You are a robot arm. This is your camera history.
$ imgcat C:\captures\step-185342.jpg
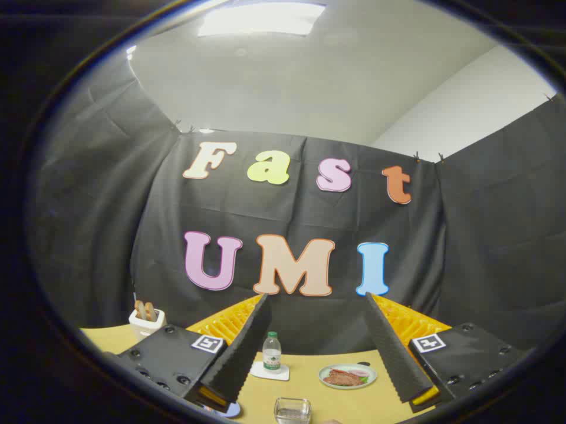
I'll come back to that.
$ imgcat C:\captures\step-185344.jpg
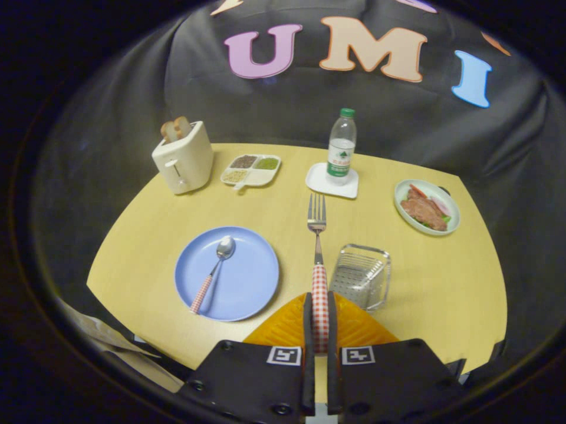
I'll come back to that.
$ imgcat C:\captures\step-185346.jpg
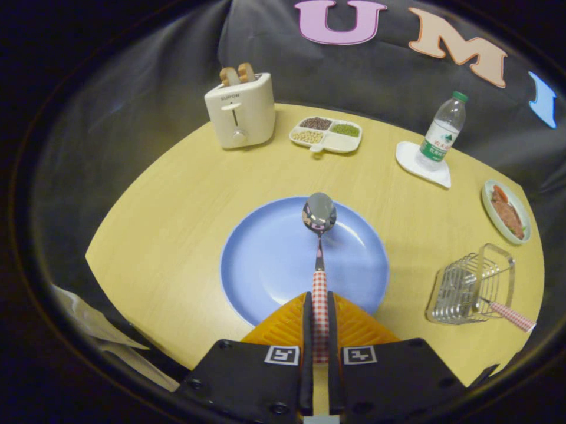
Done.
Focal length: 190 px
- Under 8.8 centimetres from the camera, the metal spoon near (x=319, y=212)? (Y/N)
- N.
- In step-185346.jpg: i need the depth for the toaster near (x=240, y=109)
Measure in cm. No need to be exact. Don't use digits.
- Thirty-four centimetres.
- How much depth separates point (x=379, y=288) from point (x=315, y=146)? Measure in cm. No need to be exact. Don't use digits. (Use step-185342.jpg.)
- Forty-four centimetres.
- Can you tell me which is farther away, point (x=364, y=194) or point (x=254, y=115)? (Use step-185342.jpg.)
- Point (x=254, y=115).
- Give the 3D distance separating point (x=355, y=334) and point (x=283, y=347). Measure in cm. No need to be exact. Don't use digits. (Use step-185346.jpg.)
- Four centimetres.
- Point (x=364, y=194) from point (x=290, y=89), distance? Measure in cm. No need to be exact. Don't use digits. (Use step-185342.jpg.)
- One hundred ninety-four centimetres.
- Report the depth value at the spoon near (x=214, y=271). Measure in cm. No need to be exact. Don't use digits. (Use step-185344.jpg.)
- Thirty-four centimetres.
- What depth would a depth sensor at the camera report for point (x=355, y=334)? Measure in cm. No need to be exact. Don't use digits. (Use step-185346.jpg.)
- Eight centimetres.
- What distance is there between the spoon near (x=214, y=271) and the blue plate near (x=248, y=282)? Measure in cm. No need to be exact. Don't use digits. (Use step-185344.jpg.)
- Seven centimetres.
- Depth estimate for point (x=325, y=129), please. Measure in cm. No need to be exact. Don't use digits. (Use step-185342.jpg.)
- Two hundred sixty-three centimetres.
